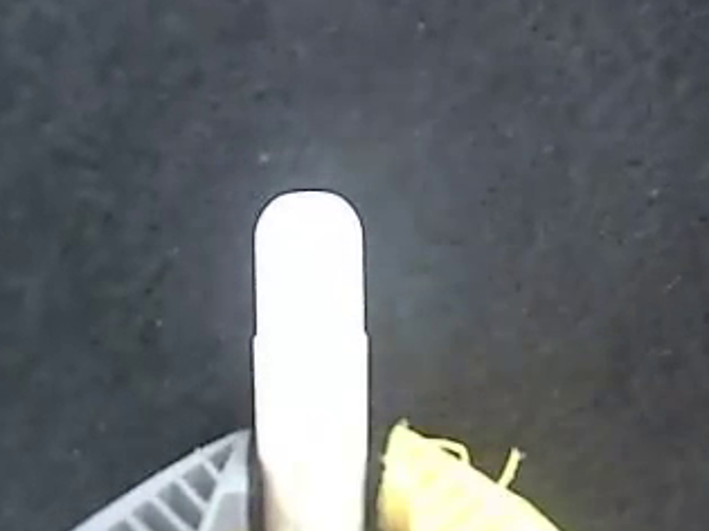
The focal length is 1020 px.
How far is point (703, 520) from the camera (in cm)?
15.4
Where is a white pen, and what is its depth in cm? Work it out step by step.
Position in the image: (309, 383)
Edge pixels: (262, 488), (365, 488)
Size in pixels = 365 − 262 = 103 px
Physical size ≈ 1.3 cm
Distance from the camera = focal length × physical size / size in pixels = 1020 × 1.3 / 103 = 12.9 cm
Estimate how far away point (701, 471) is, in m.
0.152
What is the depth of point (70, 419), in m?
0.140
